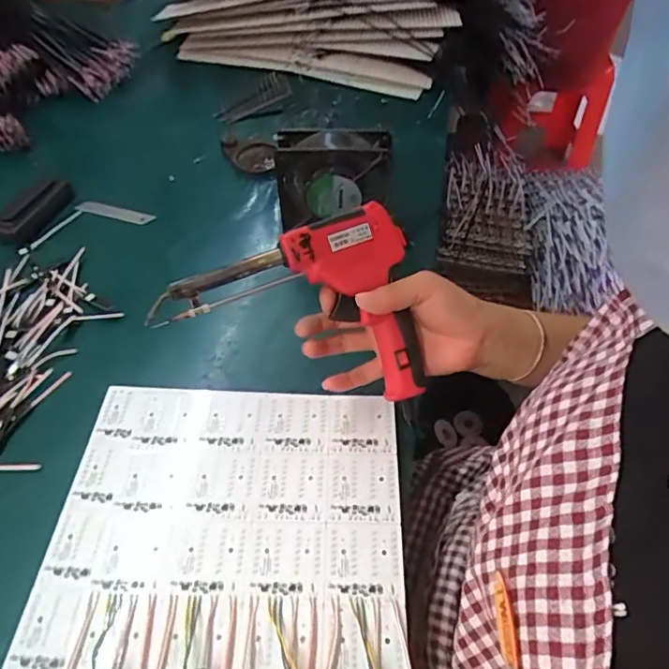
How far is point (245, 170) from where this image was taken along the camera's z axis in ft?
2.269

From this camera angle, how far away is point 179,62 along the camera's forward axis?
2.718ft

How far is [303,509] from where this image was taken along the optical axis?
409mm

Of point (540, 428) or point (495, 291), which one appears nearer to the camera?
point (540, 428)

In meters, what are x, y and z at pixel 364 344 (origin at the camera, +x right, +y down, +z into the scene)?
(0.024, 0.008, 0.435)

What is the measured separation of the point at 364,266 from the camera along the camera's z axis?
0.388 m

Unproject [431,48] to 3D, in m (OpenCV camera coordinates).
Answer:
(0.142, -0.420, 0.769)

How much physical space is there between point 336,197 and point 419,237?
0.108 metres

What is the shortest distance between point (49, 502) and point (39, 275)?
258mm

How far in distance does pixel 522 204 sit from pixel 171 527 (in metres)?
0.934

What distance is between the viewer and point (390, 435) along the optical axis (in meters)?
0.445

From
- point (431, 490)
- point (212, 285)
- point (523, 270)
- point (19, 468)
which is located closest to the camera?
point (212, 285)

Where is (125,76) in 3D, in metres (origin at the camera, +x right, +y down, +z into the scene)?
(-0.322, -0.397, 0.806)

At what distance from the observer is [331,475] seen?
0.426 m

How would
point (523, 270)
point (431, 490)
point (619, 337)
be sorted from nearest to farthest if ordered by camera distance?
point (619, 337) → point (431, 490) → point (523, 270)

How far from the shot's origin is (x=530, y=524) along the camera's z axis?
24.8cm

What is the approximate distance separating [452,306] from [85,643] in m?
0.345

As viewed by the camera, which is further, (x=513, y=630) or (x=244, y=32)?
(x=244, y=32)

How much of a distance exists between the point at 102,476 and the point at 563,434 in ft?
1.167

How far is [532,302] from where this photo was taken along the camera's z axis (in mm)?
1075

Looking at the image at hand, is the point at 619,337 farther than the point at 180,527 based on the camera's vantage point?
No

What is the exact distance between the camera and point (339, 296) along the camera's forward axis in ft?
1.297

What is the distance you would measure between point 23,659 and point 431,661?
0.946ft
